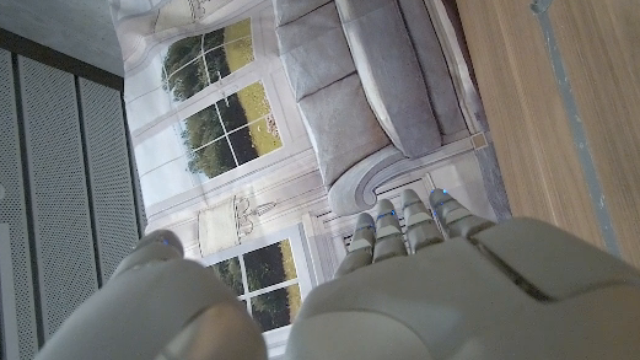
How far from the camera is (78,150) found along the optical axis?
1274 millimetres

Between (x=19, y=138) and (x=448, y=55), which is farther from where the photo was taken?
(x=19, y=138)

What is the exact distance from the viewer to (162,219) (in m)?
0.73

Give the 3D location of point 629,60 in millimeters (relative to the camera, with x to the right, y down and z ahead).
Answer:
(206, -73, 166)

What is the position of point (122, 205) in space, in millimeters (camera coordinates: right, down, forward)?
(-913, 112, 1356)

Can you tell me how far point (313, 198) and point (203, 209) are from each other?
0.974 ft

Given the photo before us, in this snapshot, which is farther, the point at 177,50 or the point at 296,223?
the point at 177,50

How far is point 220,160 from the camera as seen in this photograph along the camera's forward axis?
0.68 metres

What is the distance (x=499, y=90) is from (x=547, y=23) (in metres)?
0.17

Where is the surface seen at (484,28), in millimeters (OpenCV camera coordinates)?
(259, -217, 412)

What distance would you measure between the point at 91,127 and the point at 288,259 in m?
1.26

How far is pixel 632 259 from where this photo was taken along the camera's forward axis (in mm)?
203

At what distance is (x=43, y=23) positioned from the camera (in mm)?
1174

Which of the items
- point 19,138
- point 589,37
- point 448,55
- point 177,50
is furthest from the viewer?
point 19,138

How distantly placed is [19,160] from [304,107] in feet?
3.96

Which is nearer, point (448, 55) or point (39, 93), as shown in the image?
point (448, 55)

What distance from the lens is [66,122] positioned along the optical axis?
1266 millimetres

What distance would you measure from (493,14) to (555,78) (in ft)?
0.56

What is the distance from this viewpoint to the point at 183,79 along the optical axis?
2.331ft

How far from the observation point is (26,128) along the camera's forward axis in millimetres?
1162

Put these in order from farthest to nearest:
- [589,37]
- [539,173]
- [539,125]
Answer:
[539,173] → [539,125] → [589,37]

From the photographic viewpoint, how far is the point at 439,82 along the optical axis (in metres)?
0.52

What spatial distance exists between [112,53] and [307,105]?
4.085 ft
